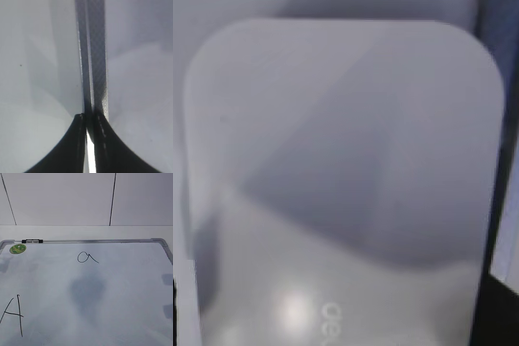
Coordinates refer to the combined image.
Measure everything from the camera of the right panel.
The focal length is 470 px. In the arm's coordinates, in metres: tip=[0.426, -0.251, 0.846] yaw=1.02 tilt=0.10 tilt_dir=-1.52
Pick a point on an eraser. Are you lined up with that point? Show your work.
Eraser: at (341, 224)
Spot straight below the gripper: (309, 295)
Error right in the picture ≈ 0.008 m
Error up in the picture ≈ 0.029 m
Picture right, in the arm's axes = (cos(yaw), sin(yaw)) = (cos(1.02), sin(1.02)) = (0.523, 0.852)
Picture up, in the arm's axes = (-sin(yaw), cos(yaw)) = (-0.852, 0.523)
Move = error right × picture right + error up × picture up = 0.008 × (0.523, 0.852) + 0.029 × (-0.852, 0.523) = (-0.021, 0.022) m
Target = tip + move = (0.426, -0.251) + (-0.021, 0.022) = (0.405, -0.229) m
Distance to move = √((-0.021)² + 0.022²) = 0.030 m
Lined up (within 0.02 m)? 0.030 ≥ 0.02, so no
